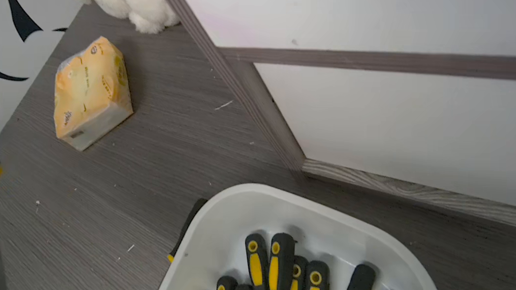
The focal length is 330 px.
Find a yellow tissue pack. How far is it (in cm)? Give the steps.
Location: (92, 91)
Endpoints: (54, 118), (125, 70)
Apparent span = sqrt((125 - 54)^2 + (118 - 70)^2) = 86 px
True span: about 11.3 cm
Distance = focal length * true span / apparent span = 330 * 11.3 / 86 = 43.4 cm
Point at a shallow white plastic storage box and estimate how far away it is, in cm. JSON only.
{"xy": [335, 239], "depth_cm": 22.6}
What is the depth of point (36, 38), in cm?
65.5
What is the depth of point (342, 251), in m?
0.237
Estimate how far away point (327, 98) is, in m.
0.170
